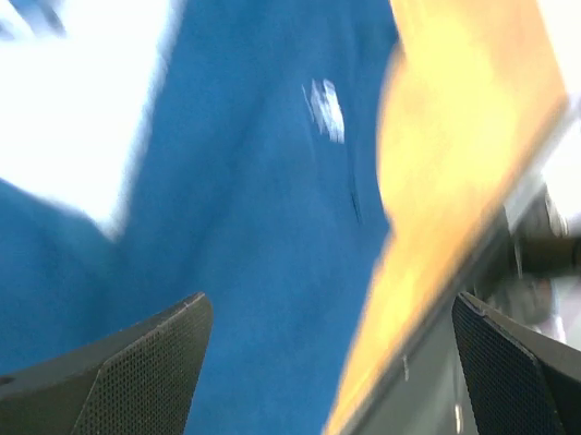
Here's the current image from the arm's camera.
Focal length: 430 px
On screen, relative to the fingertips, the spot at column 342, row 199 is higher.
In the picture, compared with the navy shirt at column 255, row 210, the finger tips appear lower.
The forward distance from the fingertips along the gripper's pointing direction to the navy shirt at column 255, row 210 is 0.09 m.
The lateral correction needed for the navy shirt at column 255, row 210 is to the left.
